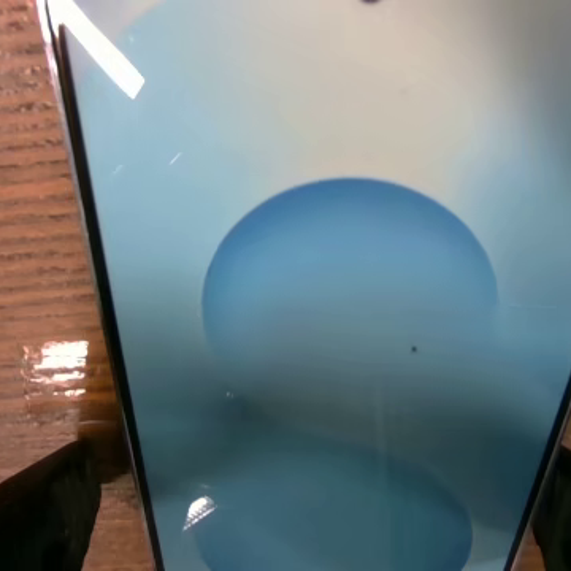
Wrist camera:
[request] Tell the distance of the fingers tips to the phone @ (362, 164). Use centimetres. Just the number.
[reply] 5.9
